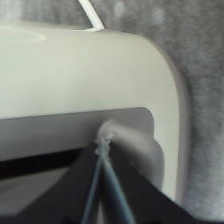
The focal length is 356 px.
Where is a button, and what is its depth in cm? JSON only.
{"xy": [127, 137], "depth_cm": 13.4}
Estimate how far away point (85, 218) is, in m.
0.084
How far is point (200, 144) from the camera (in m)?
0.189
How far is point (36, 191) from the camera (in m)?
0.126
